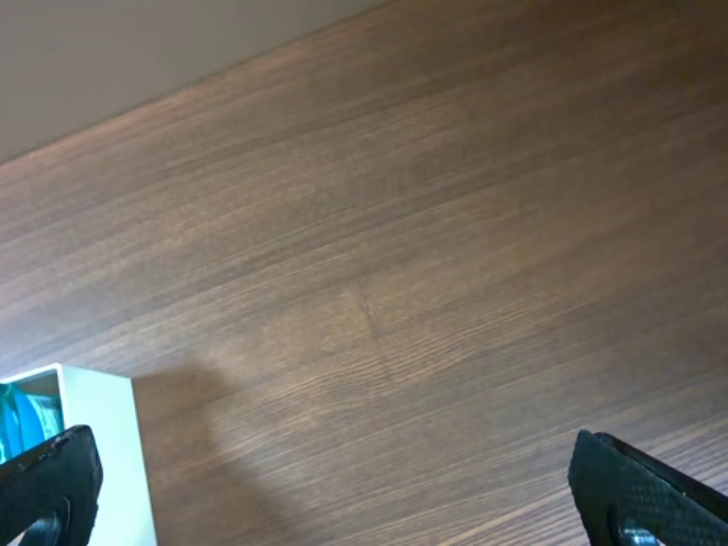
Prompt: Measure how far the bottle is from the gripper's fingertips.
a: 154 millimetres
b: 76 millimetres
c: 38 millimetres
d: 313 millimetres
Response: d

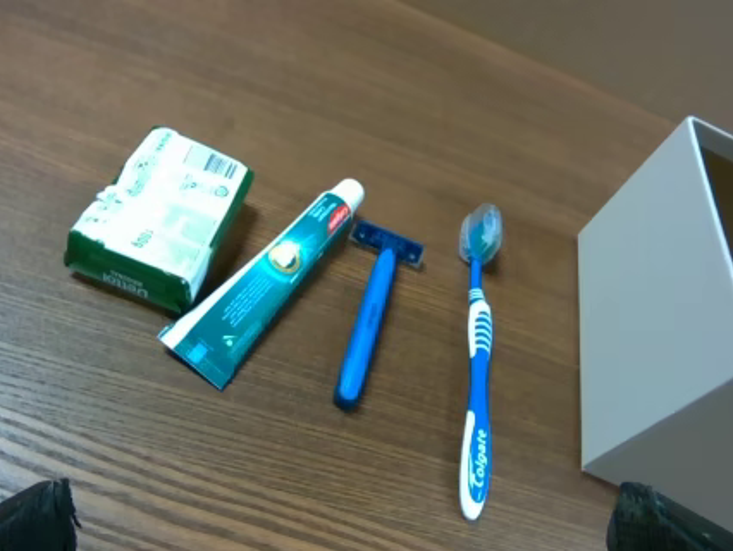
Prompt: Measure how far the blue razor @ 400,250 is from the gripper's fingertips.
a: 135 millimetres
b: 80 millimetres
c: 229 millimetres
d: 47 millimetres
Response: c

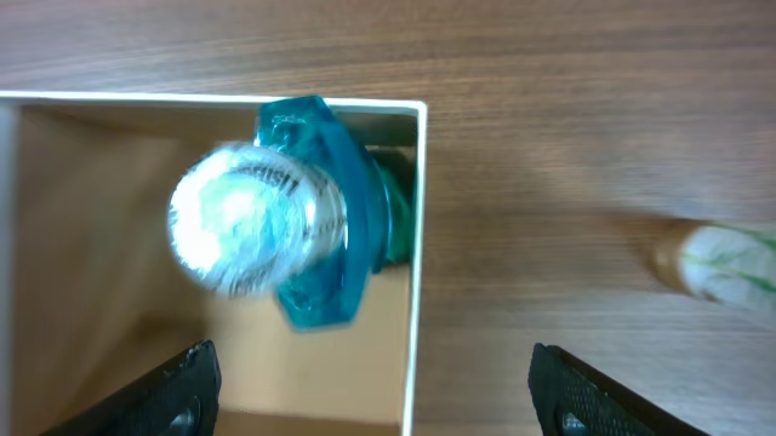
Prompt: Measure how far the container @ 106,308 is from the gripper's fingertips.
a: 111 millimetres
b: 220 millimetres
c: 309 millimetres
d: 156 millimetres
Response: b

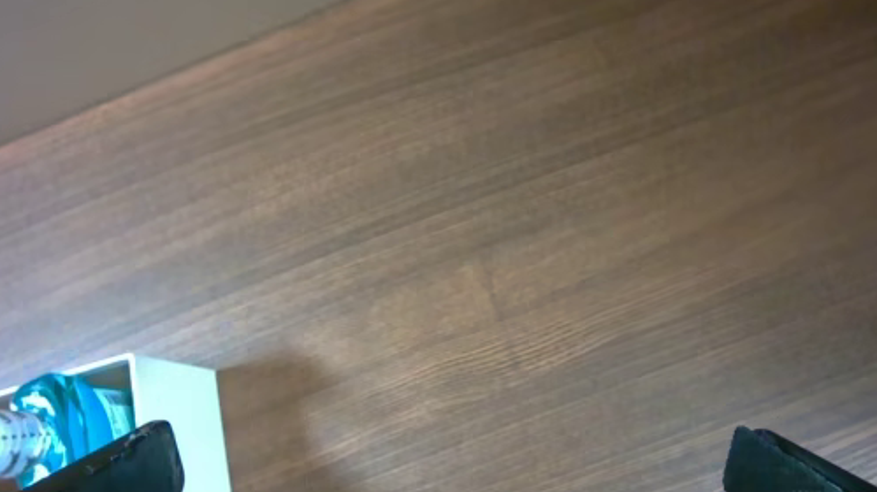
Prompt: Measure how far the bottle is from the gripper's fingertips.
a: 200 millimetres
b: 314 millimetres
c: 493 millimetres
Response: b

